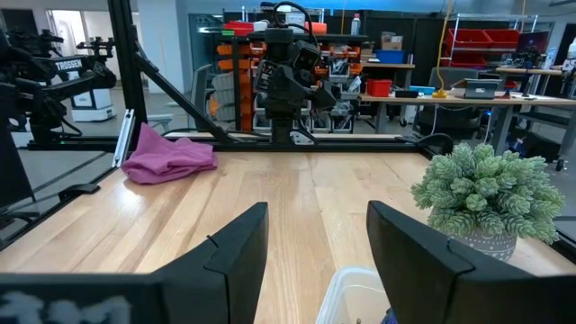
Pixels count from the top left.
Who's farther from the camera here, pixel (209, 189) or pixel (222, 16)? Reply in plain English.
Out of pixel (209, 189) and pixel (222, 16), the one further from the camera is pixel (222, 16).
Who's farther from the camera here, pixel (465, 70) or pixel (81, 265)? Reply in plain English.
Out of pixel (465, 70) and pixel (81, 265), the one further from the camera is pixel (465, 70).
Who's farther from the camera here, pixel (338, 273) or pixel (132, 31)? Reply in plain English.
Out of pixel (338, 273) and pixel (132, 31), the one further from the camera is pixel (132, 31).
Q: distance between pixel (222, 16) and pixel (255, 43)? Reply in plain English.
The straight-line distance between pixel (222, 16) and pixel (255, 43) is 280.7 centimetres.
